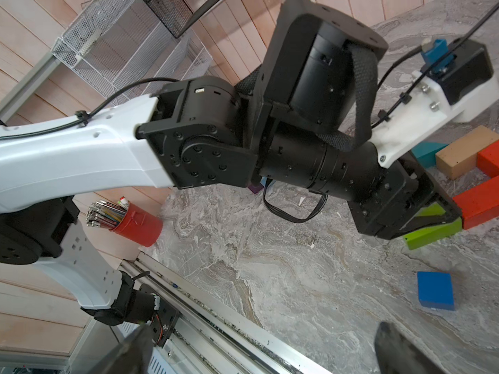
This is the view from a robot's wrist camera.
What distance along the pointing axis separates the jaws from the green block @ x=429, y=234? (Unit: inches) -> 7.0
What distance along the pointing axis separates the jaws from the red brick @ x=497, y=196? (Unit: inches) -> 6.8
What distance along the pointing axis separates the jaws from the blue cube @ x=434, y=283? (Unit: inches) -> 5.0
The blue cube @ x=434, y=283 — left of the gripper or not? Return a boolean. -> false
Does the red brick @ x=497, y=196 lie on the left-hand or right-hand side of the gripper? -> right
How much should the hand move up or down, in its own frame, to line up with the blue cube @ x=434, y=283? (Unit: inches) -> down: 3.7
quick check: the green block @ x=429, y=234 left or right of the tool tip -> right
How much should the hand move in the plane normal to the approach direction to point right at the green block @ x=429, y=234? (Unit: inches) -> right: 7.9 and down: 2.7
